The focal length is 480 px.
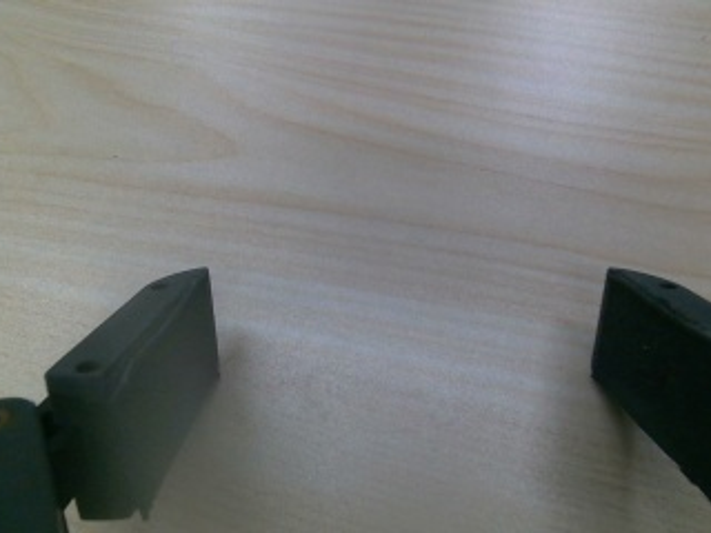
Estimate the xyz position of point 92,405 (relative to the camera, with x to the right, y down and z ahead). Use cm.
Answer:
(-3.4, 1.8, 6.2)

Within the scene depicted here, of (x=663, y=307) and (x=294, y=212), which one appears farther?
(x=294, y=212)

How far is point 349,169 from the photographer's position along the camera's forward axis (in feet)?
0.472

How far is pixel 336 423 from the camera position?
0.367 feet

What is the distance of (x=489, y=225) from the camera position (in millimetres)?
135

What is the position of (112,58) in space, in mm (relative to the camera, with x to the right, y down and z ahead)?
(-83, -71, 166)

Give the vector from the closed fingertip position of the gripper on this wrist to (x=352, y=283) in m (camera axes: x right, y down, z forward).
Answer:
(-0.012, -0.002, 0.015)

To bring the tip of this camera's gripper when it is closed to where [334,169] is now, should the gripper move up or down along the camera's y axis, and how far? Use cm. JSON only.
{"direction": "up", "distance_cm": 3.5}

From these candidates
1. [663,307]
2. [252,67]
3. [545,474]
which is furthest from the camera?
[252,67]

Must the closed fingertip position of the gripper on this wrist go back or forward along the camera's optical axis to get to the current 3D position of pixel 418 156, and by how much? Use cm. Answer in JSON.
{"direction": "forward", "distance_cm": 3.4}

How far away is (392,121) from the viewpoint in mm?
153

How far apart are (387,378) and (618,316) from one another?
0.053m

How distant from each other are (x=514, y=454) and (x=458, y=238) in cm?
5.6

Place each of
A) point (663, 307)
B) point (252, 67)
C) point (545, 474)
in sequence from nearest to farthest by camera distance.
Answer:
point (663, 307), point (545, 474), point (252, 67)

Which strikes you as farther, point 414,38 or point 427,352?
point 414,38

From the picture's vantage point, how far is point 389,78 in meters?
0.161

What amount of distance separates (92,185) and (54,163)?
1.6 centimetres

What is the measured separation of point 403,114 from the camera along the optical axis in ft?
0.505

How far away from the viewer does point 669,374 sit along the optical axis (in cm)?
7.7

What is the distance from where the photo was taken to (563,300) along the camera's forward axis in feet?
0.408

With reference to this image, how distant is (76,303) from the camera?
0.414ft

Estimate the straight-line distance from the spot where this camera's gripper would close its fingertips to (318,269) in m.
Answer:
0.027

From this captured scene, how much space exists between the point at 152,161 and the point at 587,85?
143 mm

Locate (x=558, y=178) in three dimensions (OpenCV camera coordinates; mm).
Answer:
(60, -26, 142)

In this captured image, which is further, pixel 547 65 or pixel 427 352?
pixel 547 65

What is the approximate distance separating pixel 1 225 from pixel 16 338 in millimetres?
36

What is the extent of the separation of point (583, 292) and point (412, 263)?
45mm
